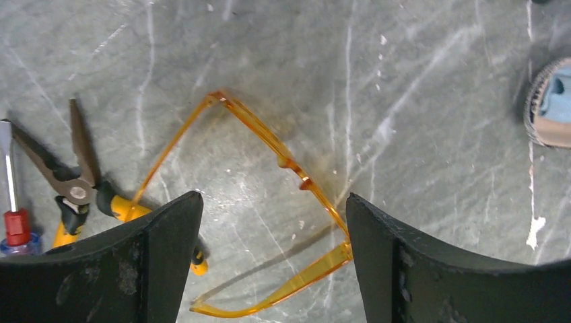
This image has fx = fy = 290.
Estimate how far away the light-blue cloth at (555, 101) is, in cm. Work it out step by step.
Actual size ≈ 3.3 cm
Edge pixels: (555, 74), (555, 120)
Size in the image = 120 − 74 = 46 px
Distance = focal length × actual size / size in the image = 290 × 3.3 / 46 = 20.8 cm
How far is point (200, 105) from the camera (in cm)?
19.2
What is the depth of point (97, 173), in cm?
19.5
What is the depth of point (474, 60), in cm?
20.1
